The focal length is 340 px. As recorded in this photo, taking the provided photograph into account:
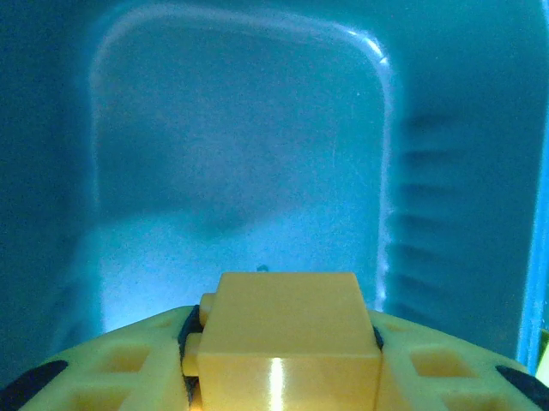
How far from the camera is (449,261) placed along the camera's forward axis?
142mm

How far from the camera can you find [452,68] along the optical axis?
12.8cm

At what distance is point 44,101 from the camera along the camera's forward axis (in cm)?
9.8

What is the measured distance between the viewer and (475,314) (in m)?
0.133

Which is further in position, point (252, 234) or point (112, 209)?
point (252, 234)

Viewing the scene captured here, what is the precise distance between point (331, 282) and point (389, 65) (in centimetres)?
10.9

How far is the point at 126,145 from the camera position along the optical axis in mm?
118

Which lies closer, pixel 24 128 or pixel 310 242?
pixel 24 128

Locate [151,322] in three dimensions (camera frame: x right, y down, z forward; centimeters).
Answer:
(-2.9, 2.8, 7.8)

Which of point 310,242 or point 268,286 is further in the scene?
point 310,242

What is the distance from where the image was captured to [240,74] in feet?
0.429

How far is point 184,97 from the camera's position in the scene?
12.4cm

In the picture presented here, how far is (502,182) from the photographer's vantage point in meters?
0.120

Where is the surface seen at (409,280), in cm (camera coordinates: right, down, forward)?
(6.6, 3.7, 16.2)

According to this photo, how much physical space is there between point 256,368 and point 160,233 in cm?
7.6

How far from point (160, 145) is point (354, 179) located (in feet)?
0.288

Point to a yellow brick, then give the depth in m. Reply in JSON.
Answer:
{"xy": [287, 334], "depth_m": 0.071}

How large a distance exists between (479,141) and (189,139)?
11.1 centimetres
